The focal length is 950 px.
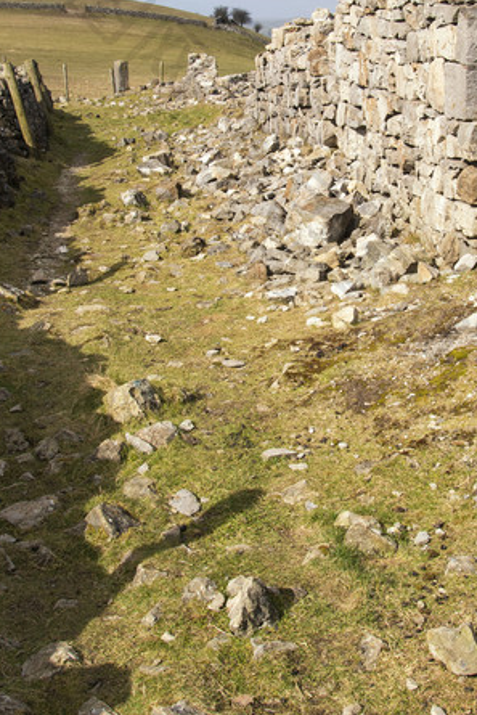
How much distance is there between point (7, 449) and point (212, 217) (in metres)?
7.27

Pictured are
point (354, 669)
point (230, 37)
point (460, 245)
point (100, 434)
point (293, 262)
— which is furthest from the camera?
point (230, 37)

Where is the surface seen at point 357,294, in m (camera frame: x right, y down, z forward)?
(1.19, -0.63, 9.48)

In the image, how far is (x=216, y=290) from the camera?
36.6 feet

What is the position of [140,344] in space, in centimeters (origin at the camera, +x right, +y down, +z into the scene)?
(-94, -15, 951)

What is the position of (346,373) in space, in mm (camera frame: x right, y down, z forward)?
(894, 120, 7917)

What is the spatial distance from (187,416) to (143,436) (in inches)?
19.2

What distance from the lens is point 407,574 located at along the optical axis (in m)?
5.44

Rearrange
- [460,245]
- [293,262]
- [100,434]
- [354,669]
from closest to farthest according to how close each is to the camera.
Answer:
[354,669]
[100,434]
[460,245]
[293,262]

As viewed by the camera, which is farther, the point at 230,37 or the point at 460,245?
the point at 230,37

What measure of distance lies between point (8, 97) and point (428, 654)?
18.1 meters

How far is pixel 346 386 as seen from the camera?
7.70 meters

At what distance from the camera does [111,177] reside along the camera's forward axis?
61.8 ft

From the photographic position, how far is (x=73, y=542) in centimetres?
633

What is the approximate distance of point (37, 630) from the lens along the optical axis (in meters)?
5.54

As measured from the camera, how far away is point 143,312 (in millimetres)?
10602

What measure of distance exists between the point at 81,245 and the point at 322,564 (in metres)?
9.19

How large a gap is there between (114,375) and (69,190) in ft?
33.8

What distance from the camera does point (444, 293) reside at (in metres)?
8.61

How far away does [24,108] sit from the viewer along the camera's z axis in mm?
20570

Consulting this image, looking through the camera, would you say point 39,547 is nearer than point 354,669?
No

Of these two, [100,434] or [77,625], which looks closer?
[77,625]

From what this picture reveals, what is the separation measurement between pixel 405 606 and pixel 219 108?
69.8 ft
